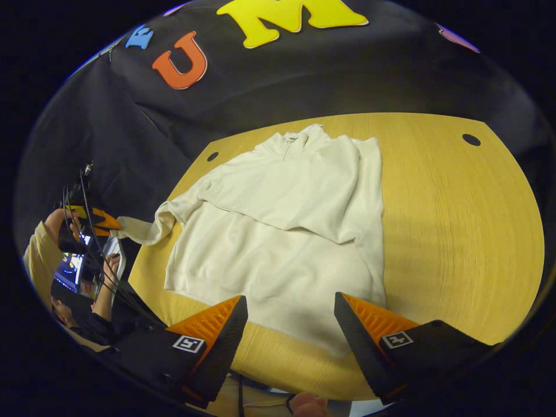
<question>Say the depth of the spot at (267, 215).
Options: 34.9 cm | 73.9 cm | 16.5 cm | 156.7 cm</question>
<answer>34.9 cm</answer>
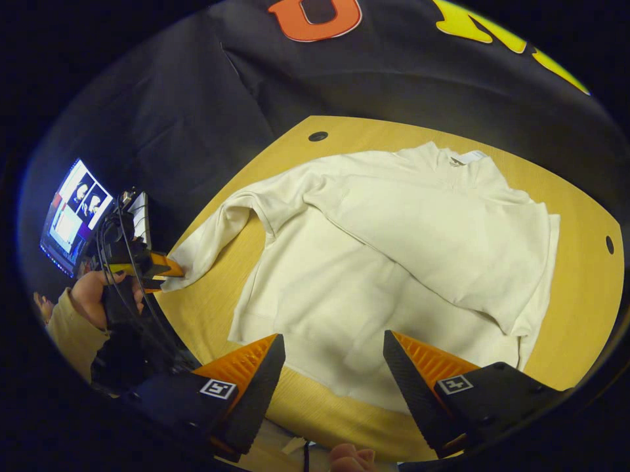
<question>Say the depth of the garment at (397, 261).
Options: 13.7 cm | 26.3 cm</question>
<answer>26.3 cm</answer>
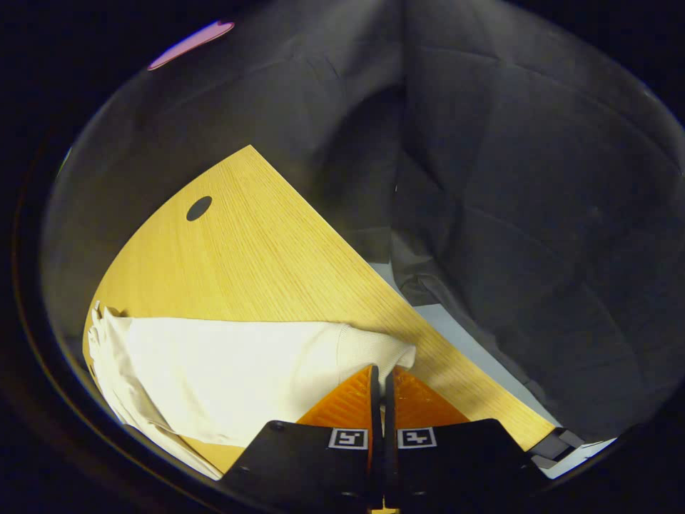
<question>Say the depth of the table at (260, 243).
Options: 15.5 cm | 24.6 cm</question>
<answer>24.6 cm</answer>
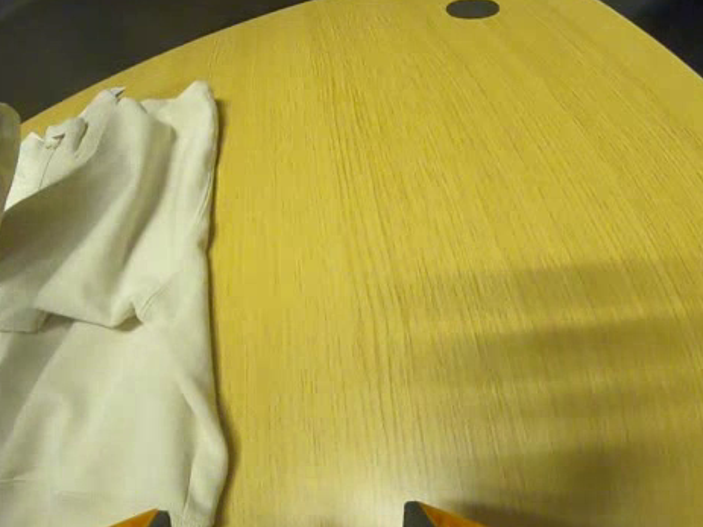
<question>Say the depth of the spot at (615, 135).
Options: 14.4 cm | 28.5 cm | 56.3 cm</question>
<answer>28.5 cm</answer>
